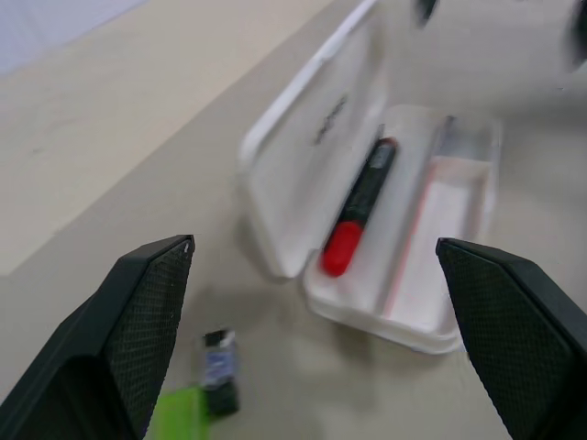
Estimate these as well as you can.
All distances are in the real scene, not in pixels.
The distance separating the point at x=526, y=282 and the point at x=536, y=288 is roughly 0.2 cm.
The camera sees the point at x=536, y=288 at a depth of 6.8 cm.
Looking through the camera, the point at x=253, y=268 is about 22.6 cm away.
The point at x=270, y=264 appears at a camera distance of 18.9 cm.
